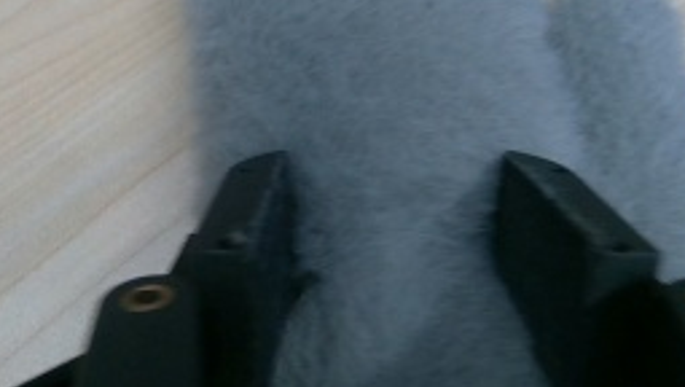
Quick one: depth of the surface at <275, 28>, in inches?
5.0 inches or so.
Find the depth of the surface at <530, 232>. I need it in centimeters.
Somewhere near 8.9 centimeters.
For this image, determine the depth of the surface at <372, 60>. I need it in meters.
0.121 meters from the camera.
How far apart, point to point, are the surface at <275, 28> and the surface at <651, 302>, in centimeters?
Looks like 9.2 centimeters.
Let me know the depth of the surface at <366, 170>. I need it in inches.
4.3 inches, roughly.
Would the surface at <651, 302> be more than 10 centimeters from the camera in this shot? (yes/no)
no
